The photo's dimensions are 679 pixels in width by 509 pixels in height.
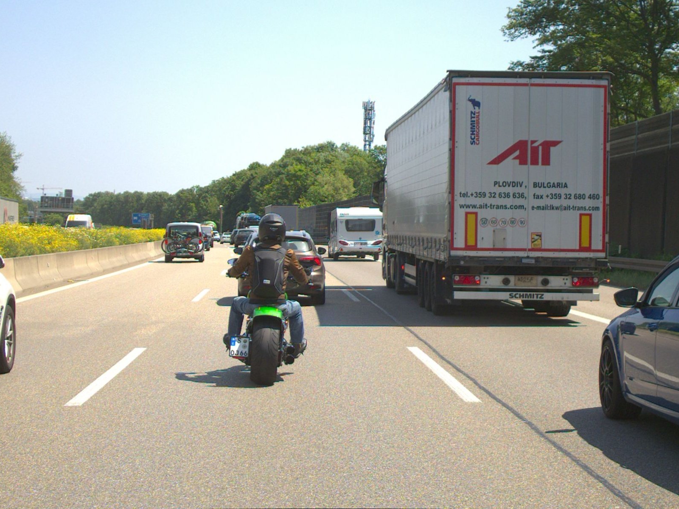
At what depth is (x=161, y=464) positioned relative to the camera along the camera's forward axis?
30.7ft

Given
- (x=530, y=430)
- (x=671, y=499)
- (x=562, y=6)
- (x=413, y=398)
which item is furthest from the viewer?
(x=562, y=6)

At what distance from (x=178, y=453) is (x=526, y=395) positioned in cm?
474

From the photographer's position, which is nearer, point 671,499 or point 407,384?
point 671,499

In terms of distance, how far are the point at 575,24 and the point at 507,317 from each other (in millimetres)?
53382

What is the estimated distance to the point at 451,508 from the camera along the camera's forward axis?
7.99 metres

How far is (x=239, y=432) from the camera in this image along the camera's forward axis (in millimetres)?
10962

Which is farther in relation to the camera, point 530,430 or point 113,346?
point 113,346

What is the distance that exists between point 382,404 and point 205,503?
4841mm

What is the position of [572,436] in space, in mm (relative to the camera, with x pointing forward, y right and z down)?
(10910, 1743, 1353)

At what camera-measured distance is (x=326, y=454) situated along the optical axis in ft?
33.1

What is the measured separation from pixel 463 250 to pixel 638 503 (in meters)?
14.2

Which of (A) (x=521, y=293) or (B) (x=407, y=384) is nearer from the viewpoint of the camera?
(B) (x=407, y=384)

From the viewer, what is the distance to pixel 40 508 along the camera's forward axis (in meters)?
7.93

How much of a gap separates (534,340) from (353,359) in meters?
3.93

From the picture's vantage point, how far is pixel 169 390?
540 inches

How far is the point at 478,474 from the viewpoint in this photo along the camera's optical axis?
9211 millimetres

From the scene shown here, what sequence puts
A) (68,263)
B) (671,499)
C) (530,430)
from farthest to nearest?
1. (68,263)
2. (530,430)
3. (671,499)

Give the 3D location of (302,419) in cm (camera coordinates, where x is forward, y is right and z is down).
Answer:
(1168, -29, 132)

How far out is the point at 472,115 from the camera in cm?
2277

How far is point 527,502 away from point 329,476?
1.33 meters

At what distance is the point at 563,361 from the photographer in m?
17.2

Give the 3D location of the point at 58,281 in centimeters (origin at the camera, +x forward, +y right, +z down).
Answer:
(3737, -724, 70)
